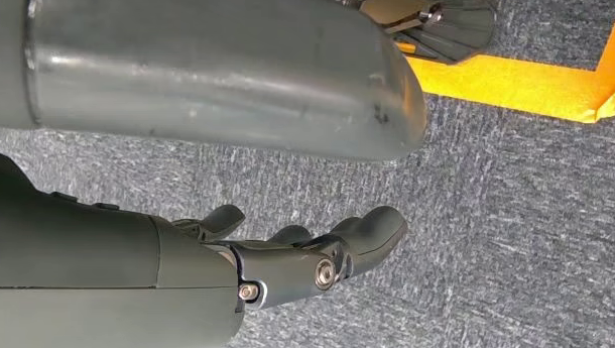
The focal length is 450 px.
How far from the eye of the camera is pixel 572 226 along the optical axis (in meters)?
0.47

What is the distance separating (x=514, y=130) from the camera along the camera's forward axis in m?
0.48

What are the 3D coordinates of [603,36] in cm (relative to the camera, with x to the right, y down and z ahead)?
(27.9, -13.0, 43.6)

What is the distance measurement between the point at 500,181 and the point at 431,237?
97mm

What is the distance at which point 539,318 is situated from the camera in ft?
1.59

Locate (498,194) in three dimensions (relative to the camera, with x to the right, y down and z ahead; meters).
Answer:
(0.203, 0.021, 0.490)

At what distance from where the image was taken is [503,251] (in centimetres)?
49.3

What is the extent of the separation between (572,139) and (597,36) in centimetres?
9.9

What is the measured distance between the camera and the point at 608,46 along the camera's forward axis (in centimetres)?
43.6

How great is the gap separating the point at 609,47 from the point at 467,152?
16.0 cm

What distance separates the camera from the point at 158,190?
2.050ft

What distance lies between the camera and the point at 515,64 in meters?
0.47

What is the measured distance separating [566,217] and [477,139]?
116 millimetres

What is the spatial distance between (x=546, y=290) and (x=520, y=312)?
36 mm

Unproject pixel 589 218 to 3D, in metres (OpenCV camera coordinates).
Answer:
(0.280, 0.044, 0.461)

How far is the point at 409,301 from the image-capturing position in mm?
536

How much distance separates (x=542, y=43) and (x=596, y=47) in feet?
0.15

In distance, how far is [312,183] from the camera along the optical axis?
0.53m
